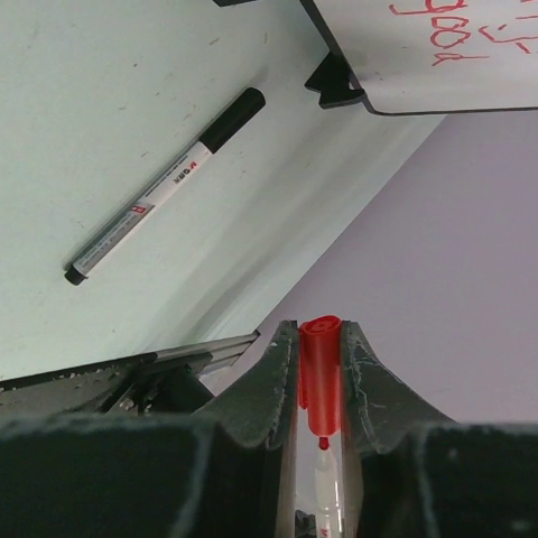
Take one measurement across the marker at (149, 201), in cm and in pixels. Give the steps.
True size ~ 14.2 cm
Opposite edges: (69, 281), (260, 92)
Apparent size = sqrt((260 - 69)**2 + (281 - 92)**2) = 269 px
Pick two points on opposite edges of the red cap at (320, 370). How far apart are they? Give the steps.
True size ~ 3.3 cm
Opposite edges: (320, 317), (320, 436)
Apparent size = 436 - 317 = 119 px
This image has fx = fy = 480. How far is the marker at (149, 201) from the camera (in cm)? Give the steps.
Distance from the camera = focal length * true size / apparent size = 480 * 14.2 / 269 = 25.3 cm
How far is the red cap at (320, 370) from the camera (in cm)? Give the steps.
Distance from the camera = focal length * true size / apparent size = 480 * 3.3 / 119 = 13.3 cm
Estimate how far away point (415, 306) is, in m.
0.81
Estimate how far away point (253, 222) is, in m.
0.43
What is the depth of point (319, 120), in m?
0.38
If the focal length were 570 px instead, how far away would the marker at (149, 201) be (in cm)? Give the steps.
Distance from the camera = focal length * true size / apparent size = 570 * 14.2 / 269 = 30.1 cm
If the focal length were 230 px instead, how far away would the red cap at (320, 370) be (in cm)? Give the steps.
Distance from the camera = focal length * true size / apparent size = 230 * 3.3 / 119 = 6.4 cm
